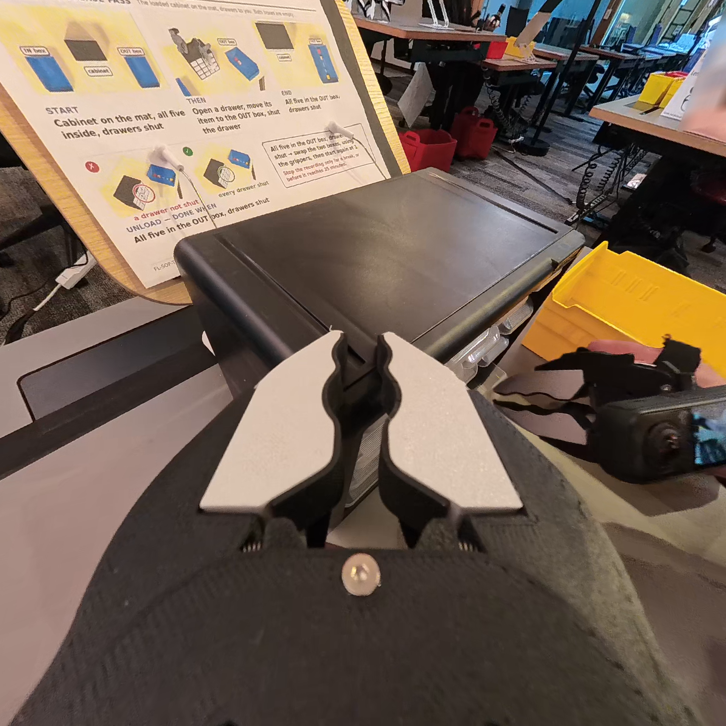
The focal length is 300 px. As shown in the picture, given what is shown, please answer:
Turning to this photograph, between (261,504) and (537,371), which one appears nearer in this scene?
(261,504)

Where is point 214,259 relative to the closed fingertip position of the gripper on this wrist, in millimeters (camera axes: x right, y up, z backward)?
(-87, 49, -34)

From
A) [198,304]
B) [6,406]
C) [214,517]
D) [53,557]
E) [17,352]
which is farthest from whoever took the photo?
[17,352]

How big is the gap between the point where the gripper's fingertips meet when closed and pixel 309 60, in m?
0.325

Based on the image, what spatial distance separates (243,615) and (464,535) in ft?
0.136

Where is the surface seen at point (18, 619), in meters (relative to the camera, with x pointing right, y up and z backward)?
(-0.257, -0.191, -0.227)

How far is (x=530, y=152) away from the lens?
3410 mm

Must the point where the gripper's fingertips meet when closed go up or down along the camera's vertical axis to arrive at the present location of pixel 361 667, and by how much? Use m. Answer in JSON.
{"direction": "down", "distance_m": 0.050}

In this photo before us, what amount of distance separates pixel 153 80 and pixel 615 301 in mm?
651

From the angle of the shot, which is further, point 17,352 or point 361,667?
point 17,352

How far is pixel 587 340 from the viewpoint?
38.9cm

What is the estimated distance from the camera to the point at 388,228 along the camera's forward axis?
0.216 meters

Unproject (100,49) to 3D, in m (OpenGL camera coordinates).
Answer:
(-0.173, 0.207, -0.201)

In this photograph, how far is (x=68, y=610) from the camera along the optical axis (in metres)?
0.233

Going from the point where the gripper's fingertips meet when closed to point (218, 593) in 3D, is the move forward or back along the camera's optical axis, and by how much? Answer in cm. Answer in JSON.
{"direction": "back", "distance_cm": 9.6}

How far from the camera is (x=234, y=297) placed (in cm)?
16.1

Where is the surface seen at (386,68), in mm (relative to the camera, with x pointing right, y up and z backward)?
(363, 4524, -4675)

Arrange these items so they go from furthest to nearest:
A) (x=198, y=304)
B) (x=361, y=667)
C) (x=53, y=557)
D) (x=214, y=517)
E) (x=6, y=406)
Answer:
1. (x=6, y=406)
2. (x=53, y=557)
3. (x=198, y=304)
4. (x=214, y=517)
5. (x=361, y=667)

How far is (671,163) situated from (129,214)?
1963 mm

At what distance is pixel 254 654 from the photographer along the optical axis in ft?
0.135

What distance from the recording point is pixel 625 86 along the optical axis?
4.556 meters

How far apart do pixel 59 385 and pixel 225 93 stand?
0.353 metres

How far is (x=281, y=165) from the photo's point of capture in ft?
0.902

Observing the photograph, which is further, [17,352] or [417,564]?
[17,352]

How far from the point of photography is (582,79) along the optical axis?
414.6cm

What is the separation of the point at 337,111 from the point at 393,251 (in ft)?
0.733

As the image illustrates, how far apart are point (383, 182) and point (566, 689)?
0.980ft
